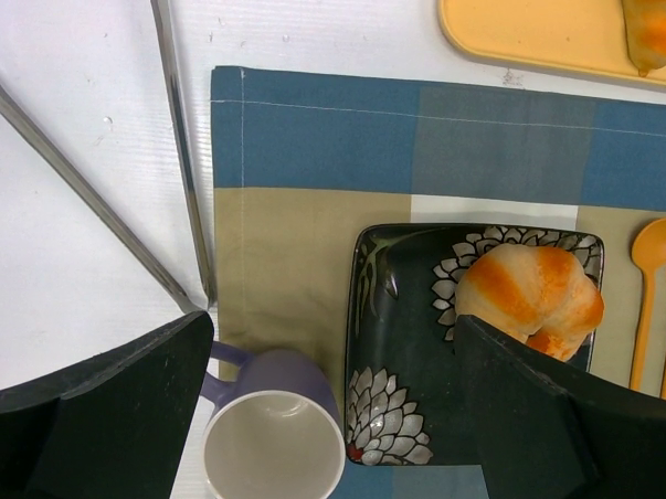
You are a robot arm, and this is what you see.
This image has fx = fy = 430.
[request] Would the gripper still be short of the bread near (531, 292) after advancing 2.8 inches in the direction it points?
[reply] yes
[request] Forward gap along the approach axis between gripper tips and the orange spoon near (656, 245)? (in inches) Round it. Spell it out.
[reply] six inches
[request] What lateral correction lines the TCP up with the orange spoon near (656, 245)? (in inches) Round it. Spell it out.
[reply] right by ten inches
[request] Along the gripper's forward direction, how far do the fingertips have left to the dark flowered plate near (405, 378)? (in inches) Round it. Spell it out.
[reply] three inches
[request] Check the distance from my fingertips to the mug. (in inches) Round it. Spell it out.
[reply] seven inches
